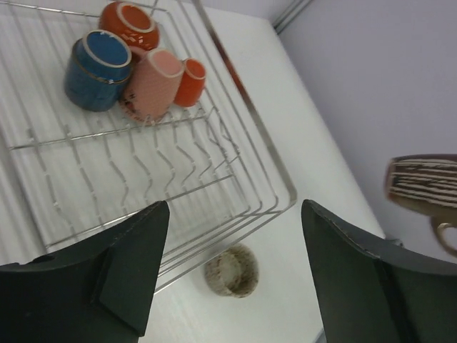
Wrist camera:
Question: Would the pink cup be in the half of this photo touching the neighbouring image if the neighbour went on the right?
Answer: No.

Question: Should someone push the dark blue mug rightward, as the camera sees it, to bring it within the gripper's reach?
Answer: Yes.

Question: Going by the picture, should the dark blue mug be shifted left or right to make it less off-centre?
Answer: Right.

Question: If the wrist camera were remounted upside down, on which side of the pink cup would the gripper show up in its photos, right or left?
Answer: Left.

